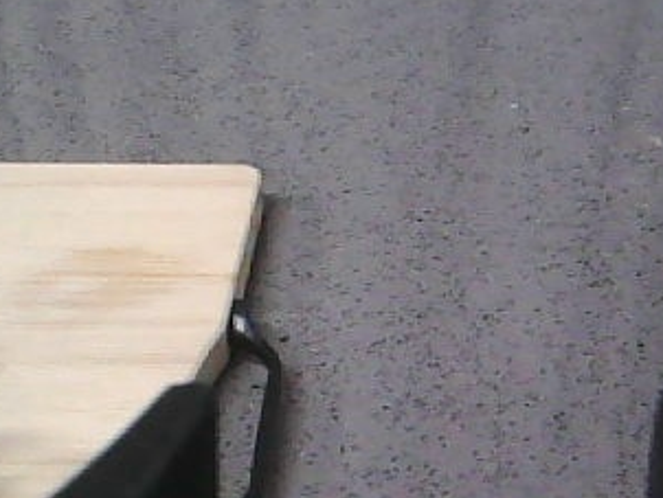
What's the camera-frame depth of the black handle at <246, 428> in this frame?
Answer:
Around 35.9cm.
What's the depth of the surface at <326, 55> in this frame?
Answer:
Around 56.6cm.
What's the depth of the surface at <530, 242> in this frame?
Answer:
Around 42.9cm.
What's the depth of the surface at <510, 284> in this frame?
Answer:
Around 40.8cm.
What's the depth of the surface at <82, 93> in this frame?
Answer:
Around 54.4cm.
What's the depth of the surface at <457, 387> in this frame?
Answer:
Around 36.7cm.
